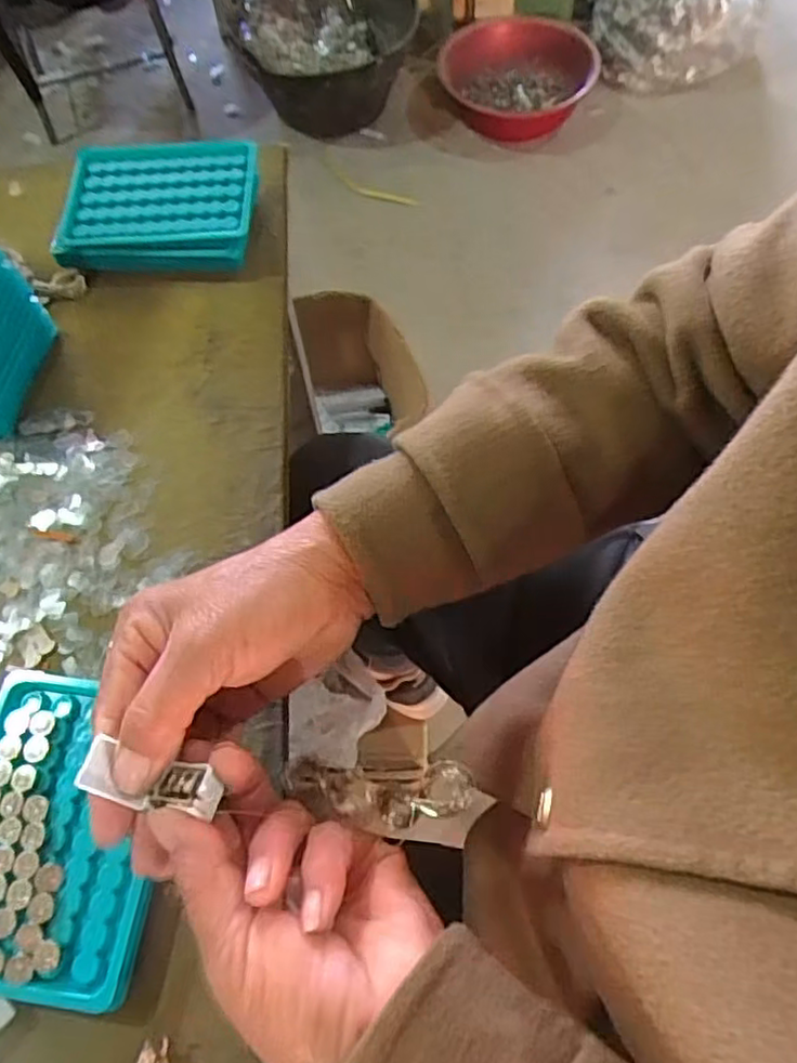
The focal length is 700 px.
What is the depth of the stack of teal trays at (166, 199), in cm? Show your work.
Opposite edges: (63, 207), (256, 207)
Actual size ~ 13.6 cm
Apparent size = 256 - 63 = 193 px
Depth = focal length * actual size / apparent size = 700 * 13.6 / 193 = 49.3 cm
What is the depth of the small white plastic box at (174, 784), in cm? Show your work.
Opposite edges: (82, 762), (221, 801)
Actual size ~ 5.3 cm
Apparent size = sqrt((221 - 82)**2 + (801 - 762)**2) = 144 px
Depth = focal length * actual size / apparent size = 700 * 5.3 / 144 = 25.8 cm
